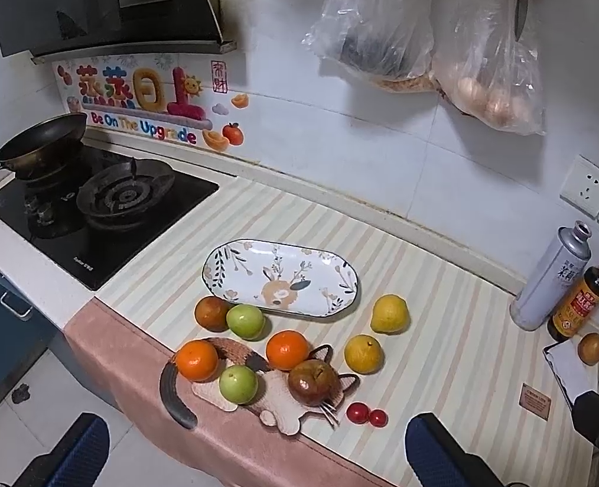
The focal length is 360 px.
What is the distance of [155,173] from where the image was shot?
2.717 feet

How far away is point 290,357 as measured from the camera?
0.486 m

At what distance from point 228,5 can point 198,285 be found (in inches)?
22.37

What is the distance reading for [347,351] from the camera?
0.512m

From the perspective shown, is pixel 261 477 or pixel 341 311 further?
pixel 341 311

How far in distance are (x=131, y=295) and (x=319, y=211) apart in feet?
1.416

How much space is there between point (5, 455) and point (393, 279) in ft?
4.937

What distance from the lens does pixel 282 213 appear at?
0.788 metres

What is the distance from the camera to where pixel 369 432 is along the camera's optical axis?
450 millimetres

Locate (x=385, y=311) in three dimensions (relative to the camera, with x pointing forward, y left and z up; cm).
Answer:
(55.4, -13.7, -10.4)

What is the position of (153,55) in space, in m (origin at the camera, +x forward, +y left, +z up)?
(0.776, 0.343, 0.492)

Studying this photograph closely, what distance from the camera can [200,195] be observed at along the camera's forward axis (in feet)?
2.695

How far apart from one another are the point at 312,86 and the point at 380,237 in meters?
0.335

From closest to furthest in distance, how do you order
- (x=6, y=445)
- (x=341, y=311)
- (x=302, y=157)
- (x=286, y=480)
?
(x=286, y=480), (x=341, y=311), (x=302, y=157), (x=6, y=445)

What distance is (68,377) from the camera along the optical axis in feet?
3.825

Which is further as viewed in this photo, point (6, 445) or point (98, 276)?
point (6, 445)

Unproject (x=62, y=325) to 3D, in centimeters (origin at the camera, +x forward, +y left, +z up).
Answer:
(53.6, 42.3, -13.4)

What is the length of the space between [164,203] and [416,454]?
2.615ft

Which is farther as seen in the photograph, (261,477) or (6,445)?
(6,445)

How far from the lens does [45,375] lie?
1.155 m

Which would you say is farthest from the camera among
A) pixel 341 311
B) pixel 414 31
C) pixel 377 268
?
pixel 377 268

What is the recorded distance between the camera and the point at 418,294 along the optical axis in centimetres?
64.5

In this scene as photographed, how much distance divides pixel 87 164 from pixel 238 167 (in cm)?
49.6
